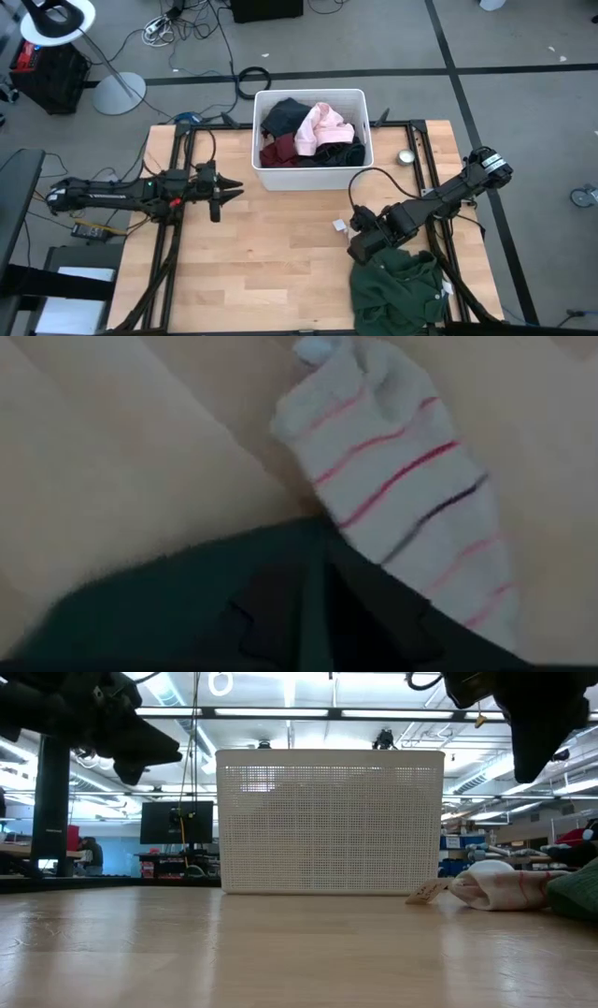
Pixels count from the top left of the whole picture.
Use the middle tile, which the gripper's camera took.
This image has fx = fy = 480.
<question>checking depth order, the spot at column 202, row 606 or the spot at column 549, row 572 nearer the camera? Use a full sentence.</question>
<answer>Measured from the camera, the closer of the spot at column 202, row 606 and the spot at column 549, row 572 is the spot at column 202, row 606.</answer>
<question>checking depth order, the spot at column 100, row 568 or the spot at column 437, row 634 nearer the camera? Use a full sentence.</question>
<answer>Measured from the camera, the closer of the spot at column 100, row 568 and the spot at column 437, row 634 is the spot at column 437, row 634.</answer>
<question>How far is the small striped sock at column 411, row 490 from where the picture was taken? Use a full sentence.</question>
<answer>From where the picture was taken, the small striped sock at column 411, row 490 is about 20.4 cm away.</answer>
<question>How far away does the spot at column 456, row 586 sit from the point where this was shot? Use a full sentence.</question>
<answer>The depth at the spot at column 456, row 586 is 20.5 cm.</answer>
<question>What's the z-distance of the spot at column 27, row 562 from the camera? Use a full sentence.</question>
<answer>From the viewpoint of this photo, the spot at column 27, row 562 is 22.9 cm away.</answer>
<question>How far away does the spot at column 463, row 543 sit from the point where this was shot? Use a full sentence.</question>
<answer>The camera sees the spot at column 463, row 543 at a depth of 20.8 cm.</answer>
